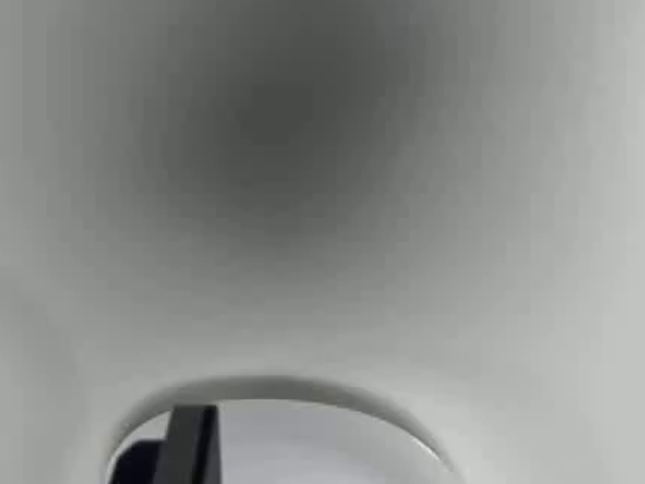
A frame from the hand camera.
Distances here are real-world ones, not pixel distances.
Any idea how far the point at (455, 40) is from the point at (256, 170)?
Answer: Straight line: 11.6cm.
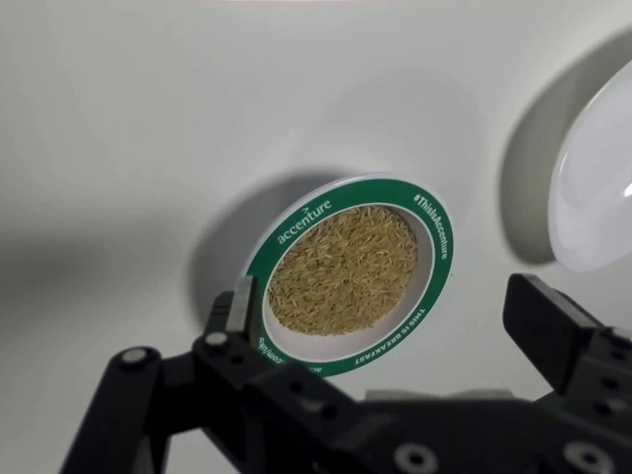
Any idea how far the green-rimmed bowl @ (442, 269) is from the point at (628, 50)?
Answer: Straight line: 23.4cm.
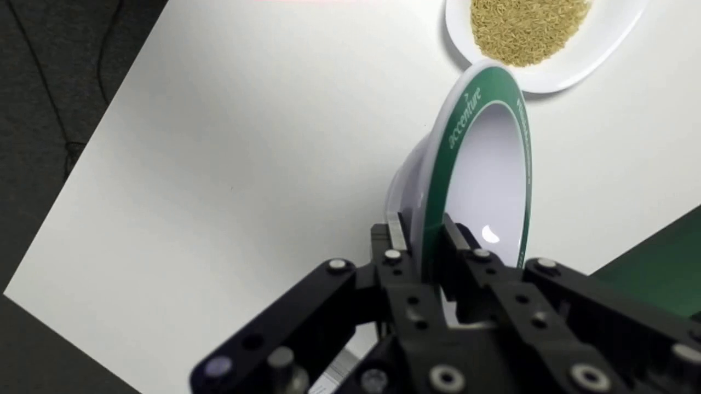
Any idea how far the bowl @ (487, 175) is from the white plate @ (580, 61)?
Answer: Straight line: 32.5cm.
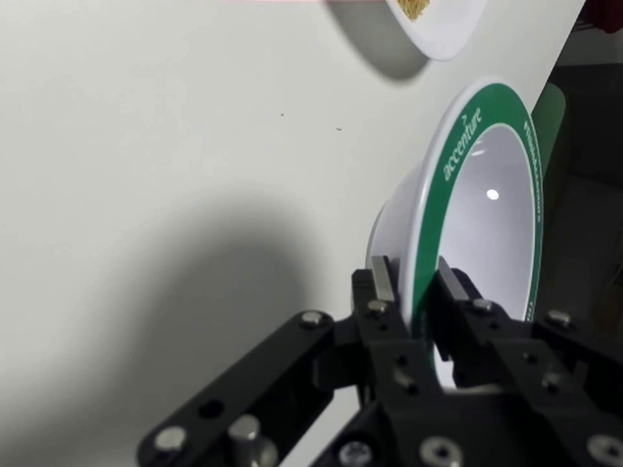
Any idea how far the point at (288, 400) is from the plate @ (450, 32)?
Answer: Straight line: 37.7cm.
